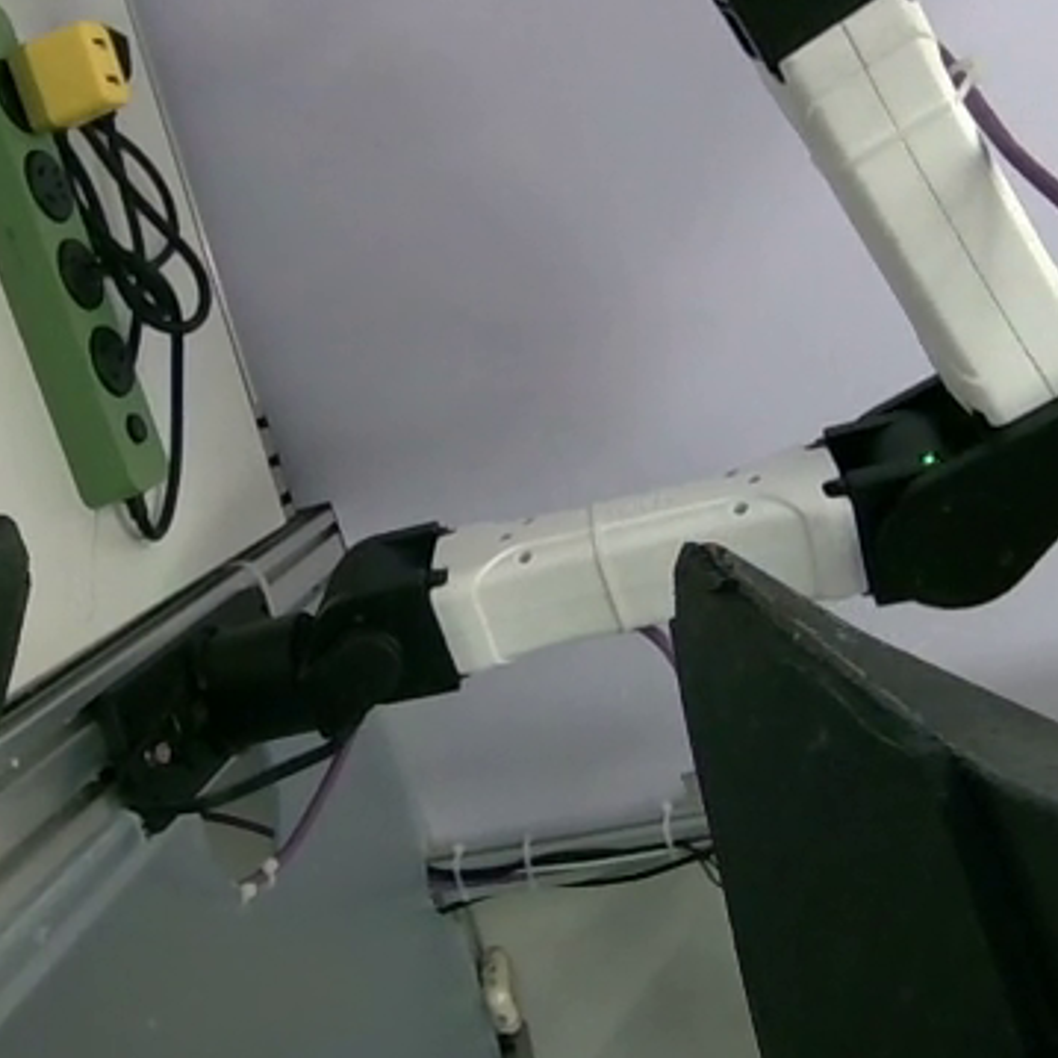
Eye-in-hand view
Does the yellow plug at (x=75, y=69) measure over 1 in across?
yes
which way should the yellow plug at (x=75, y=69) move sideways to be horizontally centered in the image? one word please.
right
